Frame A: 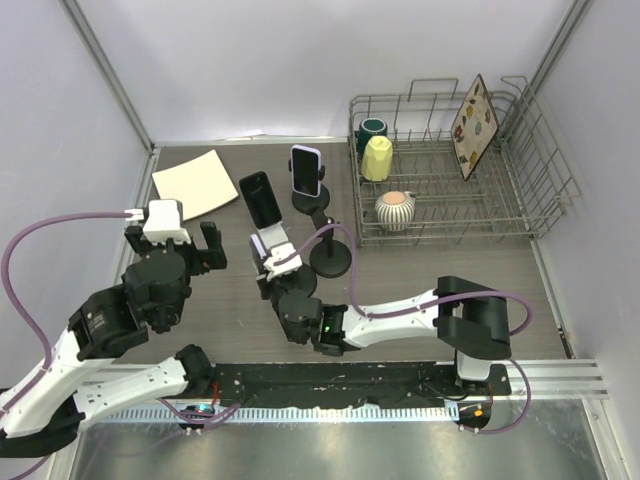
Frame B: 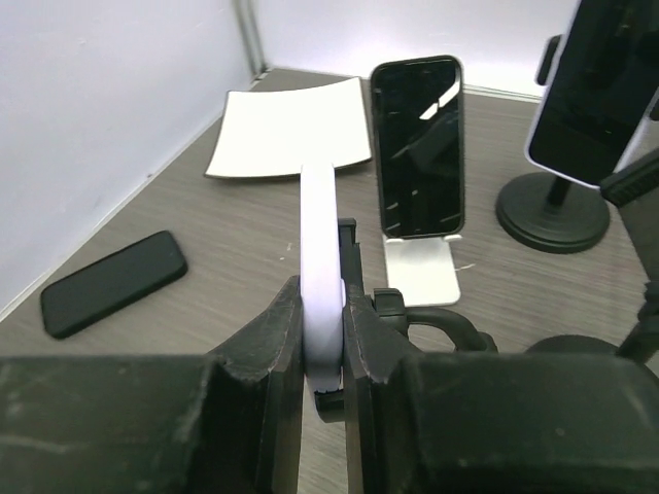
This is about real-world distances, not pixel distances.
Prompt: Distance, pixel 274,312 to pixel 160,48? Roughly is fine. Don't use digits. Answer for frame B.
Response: Sixty-one centimetres

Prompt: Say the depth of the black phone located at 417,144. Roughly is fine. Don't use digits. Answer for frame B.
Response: Thirty-four centimetres

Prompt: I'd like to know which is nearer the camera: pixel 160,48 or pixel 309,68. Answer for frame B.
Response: Pixel 160,48

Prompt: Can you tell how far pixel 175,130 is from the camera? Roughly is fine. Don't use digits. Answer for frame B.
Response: Sixty-five centimetres

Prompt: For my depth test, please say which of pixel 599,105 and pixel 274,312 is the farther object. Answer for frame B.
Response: Pixel 599,105

